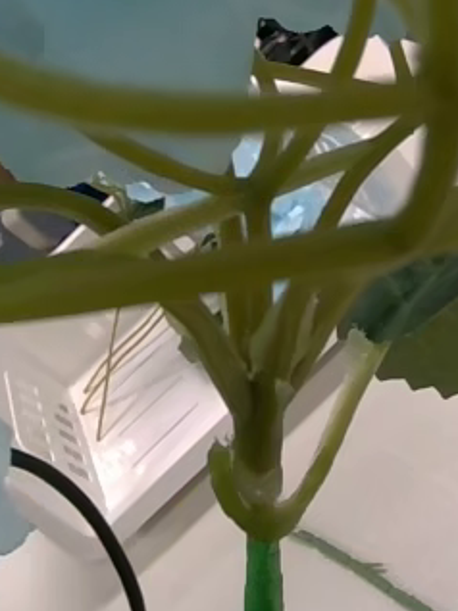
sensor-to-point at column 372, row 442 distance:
487 mm
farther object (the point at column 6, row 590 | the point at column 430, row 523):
the point at column 6, row 590
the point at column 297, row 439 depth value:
531 mm
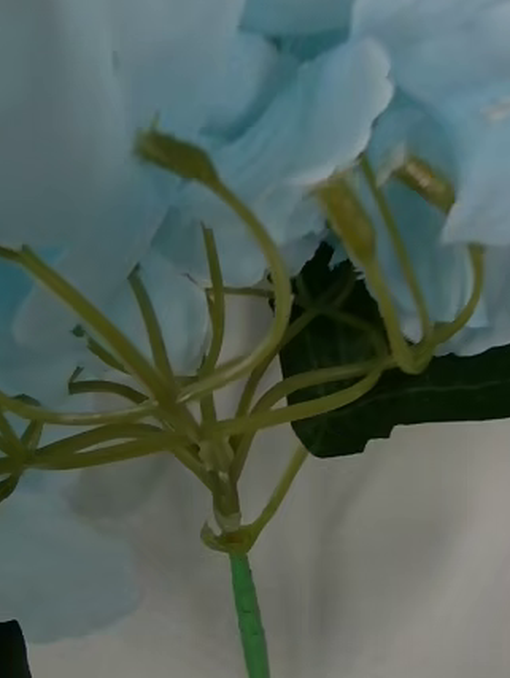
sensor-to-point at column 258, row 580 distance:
147 mm
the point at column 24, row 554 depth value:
150 mm
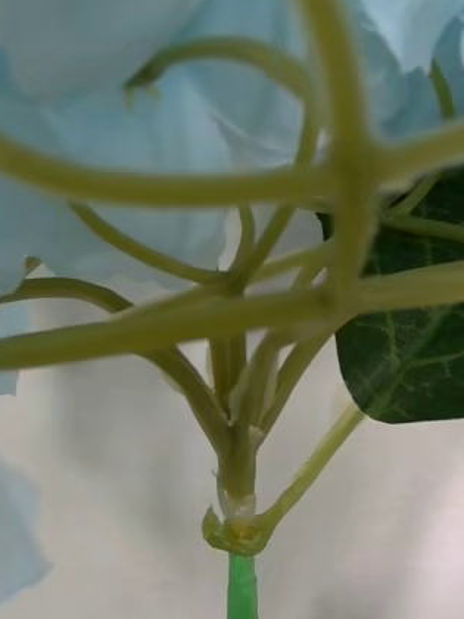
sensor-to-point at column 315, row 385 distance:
113 mm
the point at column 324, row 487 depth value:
120 mm
